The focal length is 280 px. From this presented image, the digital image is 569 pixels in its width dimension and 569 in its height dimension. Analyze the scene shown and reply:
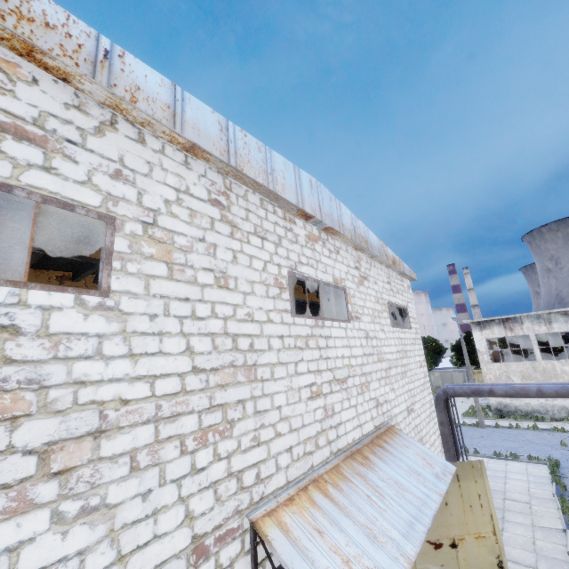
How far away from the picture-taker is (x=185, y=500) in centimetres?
350

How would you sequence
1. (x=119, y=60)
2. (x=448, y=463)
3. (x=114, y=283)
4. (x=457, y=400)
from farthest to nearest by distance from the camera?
1. (x=457, y=400)
2. (x=448, y=463)
3. (x=119, y=60)
4. (x=114, y=283)

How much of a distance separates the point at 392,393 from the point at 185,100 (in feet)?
32.3

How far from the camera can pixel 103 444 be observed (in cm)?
298

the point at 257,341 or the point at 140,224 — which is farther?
the point at 257,341

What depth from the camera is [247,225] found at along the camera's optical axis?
558cm

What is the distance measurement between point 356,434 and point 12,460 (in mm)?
6662

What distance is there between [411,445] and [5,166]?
32.2 ft

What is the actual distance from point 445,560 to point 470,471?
234 cm

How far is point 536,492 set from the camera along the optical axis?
1444cm

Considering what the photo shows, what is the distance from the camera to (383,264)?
11.8 meters

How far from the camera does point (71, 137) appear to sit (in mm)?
3391

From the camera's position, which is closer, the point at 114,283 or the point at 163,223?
the point at 114,283

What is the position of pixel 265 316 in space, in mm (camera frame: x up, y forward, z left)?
(-600, 5410, 363)

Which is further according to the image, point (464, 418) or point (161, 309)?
point (464, 418)

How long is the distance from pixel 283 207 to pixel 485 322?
3305 centimetres

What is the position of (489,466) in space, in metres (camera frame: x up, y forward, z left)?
(-11.50, 18.00, -12.97)

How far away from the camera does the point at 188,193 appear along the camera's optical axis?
15.1 feet

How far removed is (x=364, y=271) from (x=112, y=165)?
26.7 ft

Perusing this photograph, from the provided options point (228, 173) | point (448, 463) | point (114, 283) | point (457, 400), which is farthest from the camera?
point (457, 400)

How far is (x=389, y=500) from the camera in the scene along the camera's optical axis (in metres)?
5.45

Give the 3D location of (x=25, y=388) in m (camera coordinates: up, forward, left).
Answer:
(-0.96, 2.60, 2.37)

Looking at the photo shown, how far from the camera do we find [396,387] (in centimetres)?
998
